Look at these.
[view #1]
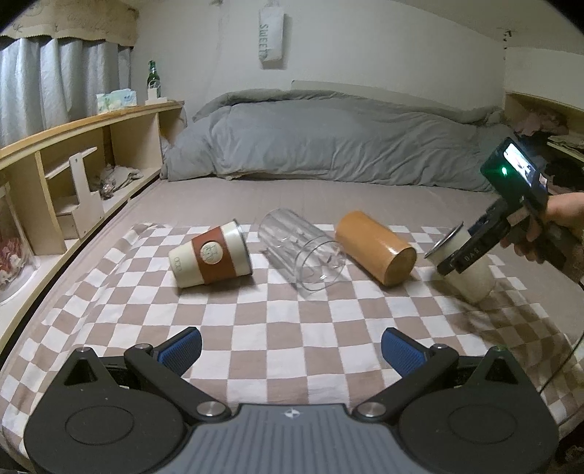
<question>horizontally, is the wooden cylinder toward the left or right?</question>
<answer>right</answer>
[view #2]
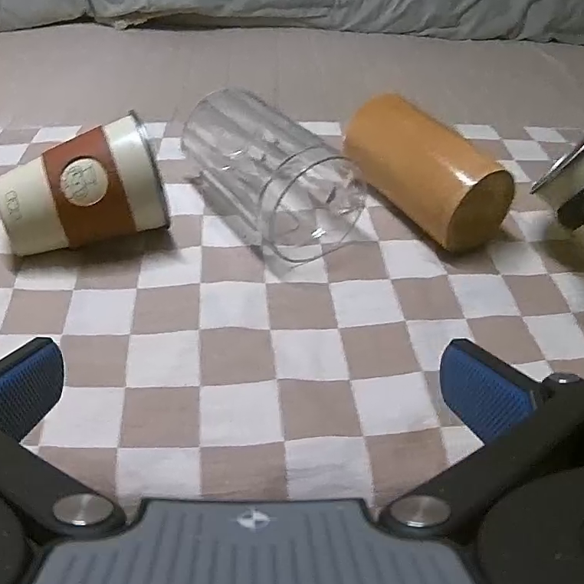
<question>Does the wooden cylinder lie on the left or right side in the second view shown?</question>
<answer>right</answer>
